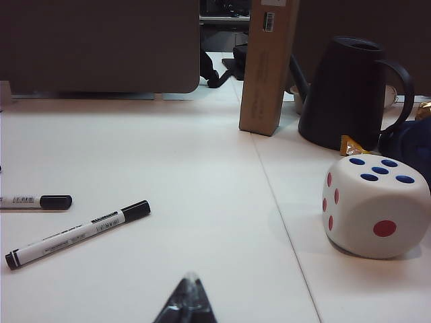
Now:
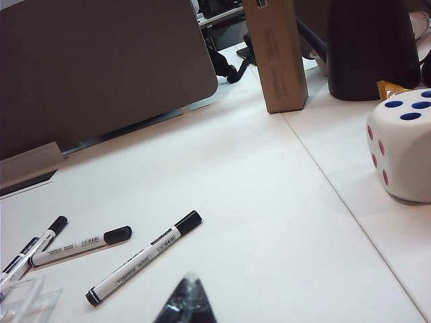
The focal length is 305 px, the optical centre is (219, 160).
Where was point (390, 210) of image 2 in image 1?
[326, 253]
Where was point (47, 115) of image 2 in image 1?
[10, 51]
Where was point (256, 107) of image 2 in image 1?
[229, 119]
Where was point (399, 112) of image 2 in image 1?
[360, 170]
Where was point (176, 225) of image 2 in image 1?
[122, 210]
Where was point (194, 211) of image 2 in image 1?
[145, 201]
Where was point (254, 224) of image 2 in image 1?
[201, 231]
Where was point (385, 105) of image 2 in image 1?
[350, 160]
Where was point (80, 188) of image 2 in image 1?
[23, 139]
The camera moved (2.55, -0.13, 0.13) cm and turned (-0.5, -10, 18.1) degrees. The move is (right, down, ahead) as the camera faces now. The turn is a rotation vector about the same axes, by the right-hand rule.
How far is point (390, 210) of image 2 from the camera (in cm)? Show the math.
Same point in image 1: (326, 253)
Lens distortion: small
Without the rotation = (326, 253) rotated by (0.5, 10, -18.1) degrees = (416, 208)
Parallax in x = 416 − 390 = 26 px
Pixels from centre = 416 − 219 = 197 px
Depth = (focal length × move right − pixels from centre × move ahead) / parallax = (305 × 2.55 − 197 × 0.13) / 26 = (777.75 − 25.61) / 26 = 752.14 / 26 = 28.9 cm
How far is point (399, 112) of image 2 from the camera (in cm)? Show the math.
Same point in image 1: (360, 170)
Lens distortion: small
Without the rotation = (360, 170) rotated by (0.5, 10, -18.1) degrees = (425, 110)
Parallax in x = 425 − 399 = 26 px
Pixels from centre = 425 − 219 = 206 px
Depth = (focal length × move right − pixels from centre × move ahead) / parallax = (305 × 2.55 − 206 × 0.13) / 26 = (777.75 − 26.78) / 26 = 750.97 / 26 = 28.9 cm
